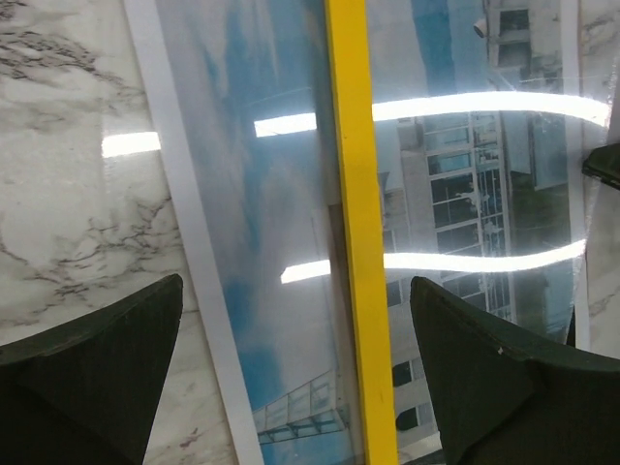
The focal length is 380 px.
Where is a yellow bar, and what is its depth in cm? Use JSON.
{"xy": [347, 33], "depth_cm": 20.2}
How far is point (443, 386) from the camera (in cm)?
11.2
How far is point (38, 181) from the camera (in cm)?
18.7
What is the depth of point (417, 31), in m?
0.235
